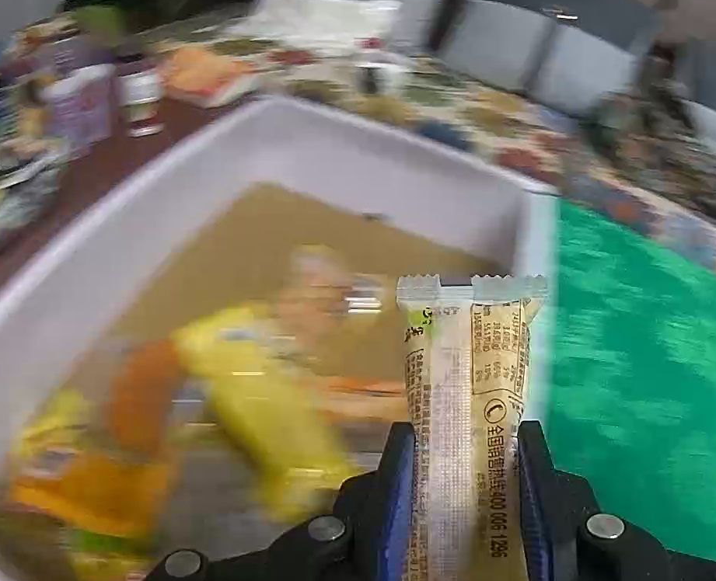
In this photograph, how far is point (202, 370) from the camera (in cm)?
31.7

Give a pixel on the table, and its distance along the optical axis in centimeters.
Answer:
[691, 402], 39.4 centimeters

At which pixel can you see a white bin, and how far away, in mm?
(92, 262), 314 mm

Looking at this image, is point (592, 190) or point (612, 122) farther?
point (612, 122)

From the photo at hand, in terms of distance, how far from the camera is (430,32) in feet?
4.19

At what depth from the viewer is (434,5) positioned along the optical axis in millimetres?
1236

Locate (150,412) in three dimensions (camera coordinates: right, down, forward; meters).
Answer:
(-0.133, 0.073, 0.276)

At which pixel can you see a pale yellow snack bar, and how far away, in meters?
[466, 418], 0.114 meters

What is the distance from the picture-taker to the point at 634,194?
916 mm

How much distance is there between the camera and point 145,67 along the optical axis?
28.32 inches

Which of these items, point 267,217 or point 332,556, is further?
point 267,217

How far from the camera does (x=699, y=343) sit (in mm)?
467

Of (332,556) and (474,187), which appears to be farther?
(474,187)

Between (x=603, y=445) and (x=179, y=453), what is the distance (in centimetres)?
32.3

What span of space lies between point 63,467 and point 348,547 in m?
0.23

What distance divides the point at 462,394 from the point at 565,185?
0.87 meters

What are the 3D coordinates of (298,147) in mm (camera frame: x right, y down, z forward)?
(-67, -149, 492)

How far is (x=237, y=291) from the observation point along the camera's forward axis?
1.338ft

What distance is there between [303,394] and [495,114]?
0.95 meters

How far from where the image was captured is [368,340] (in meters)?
0.39
